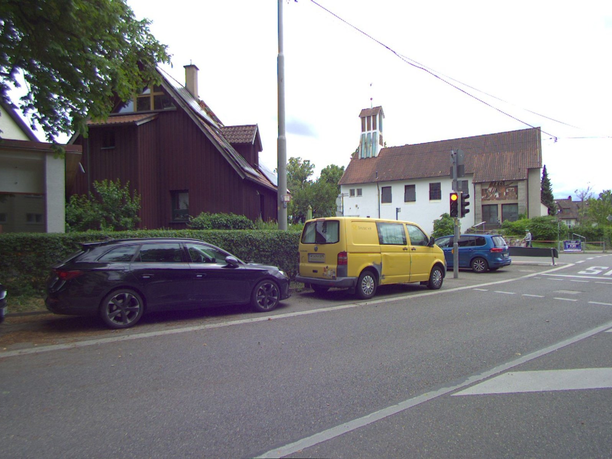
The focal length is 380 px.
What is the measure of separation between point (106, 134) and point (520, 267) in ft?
60.7

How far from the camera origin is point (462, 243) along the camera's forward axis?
16.7 metres

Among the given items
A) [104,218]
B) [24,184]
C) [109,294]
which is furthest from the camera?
[104,218]

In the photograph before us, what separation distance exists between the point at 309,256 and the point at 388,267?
2089 mm

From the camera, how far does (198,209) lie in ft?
52.9

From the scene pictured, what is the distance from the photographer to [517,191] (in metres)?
43.6

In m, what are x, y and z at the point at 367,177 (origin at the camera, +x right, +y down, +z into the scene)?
(8.69, -7.10, 54.08)

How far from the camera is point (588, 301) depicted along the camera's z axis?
8.58 metres

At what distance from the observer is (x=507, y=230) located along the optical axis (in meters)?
38.3

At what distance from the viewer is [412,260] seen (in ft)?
34.2

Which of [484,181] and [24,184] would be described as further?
[484,181]

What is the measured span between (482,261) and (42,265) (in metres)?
15.5

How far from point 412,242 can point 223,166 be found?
29.3ft

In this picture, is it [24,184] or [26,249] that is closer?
[26,249]

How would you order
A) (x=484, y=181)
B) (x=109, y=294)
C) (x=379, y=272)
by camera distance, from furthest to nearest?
(x=484, y=181)
(x=379, y=272)
(x=109, y=294)

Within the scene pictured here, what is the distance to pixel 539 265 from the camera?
1733 cm

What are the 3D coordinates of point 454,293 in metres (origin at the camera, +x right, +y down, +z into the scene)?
(3.74, 1.56, 9.67)

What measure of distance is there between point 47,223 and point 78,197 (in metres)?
2.94

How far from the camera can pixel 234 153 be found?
15875mm

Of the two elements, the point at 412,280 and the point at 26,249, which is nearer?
the point at 26,249

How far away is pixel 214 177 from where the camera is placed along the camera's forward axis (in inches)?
629

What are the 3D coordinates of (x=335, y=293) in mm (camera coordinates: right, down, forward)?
(757, 1579, 9714)

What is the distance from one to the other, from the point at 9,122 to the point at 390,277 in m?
24.3
